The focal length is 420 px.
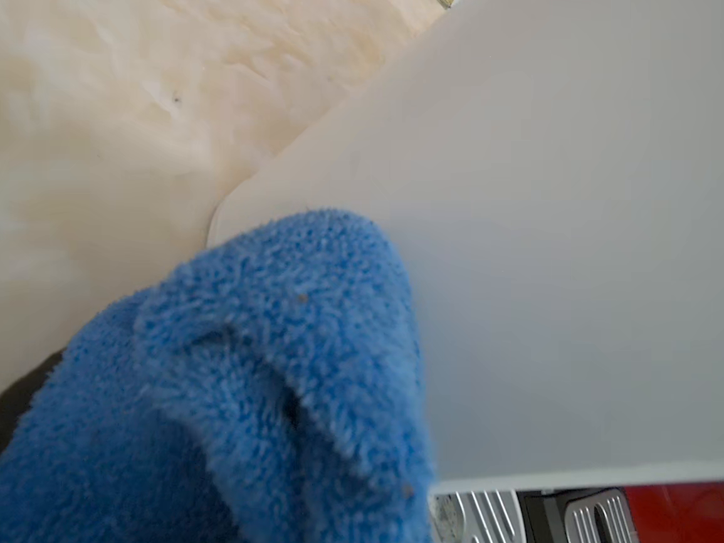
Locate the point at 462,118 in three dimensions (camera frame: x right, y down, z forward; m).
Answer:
(0.021, -0.030, 0.089)

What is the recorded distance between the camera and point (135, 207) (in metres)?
0.14

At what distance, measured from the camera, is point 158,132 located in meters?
0.16

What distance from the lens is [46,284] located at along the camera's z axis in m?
0.12

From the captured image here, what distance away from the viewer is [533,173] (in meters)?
0.08

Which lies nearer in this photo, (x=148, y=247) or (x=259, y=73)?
(x=148, y=247)

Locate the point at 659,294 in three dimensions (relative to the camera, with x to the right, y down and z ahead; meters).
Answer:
(0.042, 0.003, 0.065)

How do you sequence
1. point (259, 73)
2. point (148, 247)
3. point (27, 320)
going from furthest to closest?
point (259, 73) → point (148, 247) → point (27, 320)

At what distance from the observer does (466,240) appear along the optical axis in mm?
85

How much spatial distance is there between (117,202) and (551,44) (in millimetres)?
134

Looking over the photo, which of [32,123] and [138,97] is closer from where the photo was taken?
[32,123]

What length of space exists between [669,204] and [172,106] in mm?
169

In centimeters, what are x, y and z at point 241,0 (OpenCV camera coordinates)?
(-6.7, -14.0, 21.9)

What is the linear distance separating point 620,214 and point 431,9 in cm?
45.3

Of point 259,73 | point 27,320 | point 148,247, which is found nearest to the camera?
point 27,320

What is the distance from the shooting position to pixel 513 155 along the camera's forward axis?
0.08m

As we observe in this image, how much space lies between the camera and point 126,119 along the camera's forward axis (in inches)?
5.86

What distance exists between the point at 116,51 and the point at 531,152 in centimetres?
16.0

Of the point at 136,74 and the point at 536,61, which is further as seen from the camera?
the point at 136,74

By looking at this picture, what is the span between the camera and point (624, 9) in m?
0.07

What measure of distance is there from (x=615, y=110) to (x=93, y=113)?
15.6 centimetres

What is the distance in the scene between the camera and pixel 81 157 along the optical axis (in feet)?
0.44

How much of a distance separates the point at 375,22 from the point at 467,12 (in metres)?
0.28
